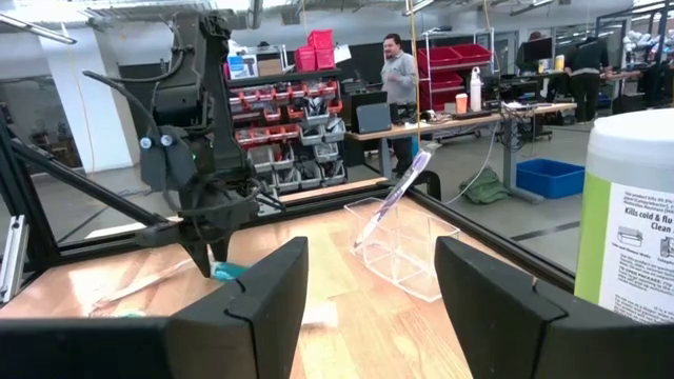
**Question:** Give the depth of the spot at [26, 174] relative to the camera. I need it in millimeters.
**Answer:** 591 mm.

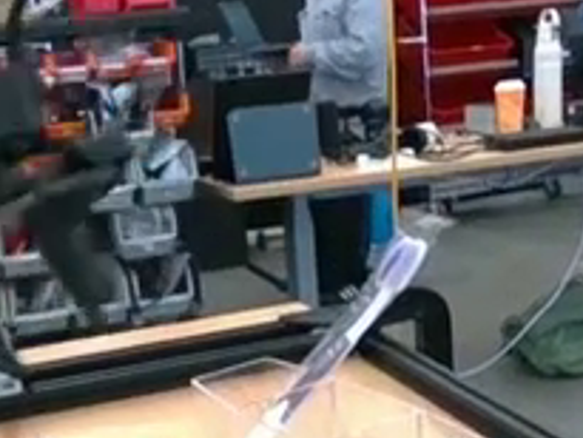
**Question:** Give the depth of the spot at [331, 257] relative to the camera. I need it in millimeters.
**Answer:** 2962 mm.

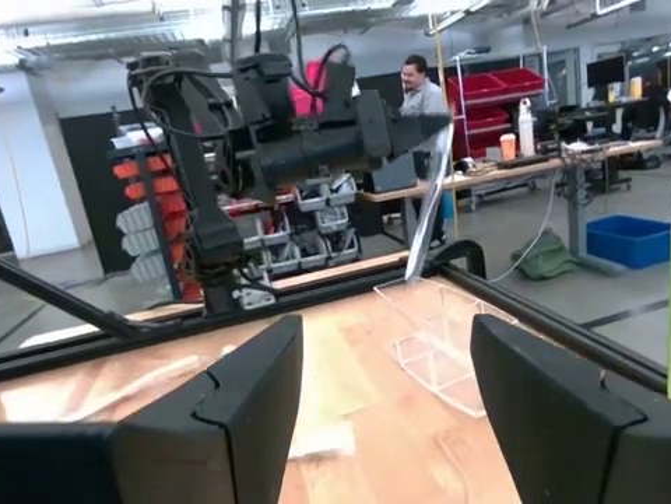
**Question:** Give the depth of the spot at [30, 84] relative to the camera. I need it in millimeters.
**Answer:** 4427 mm.

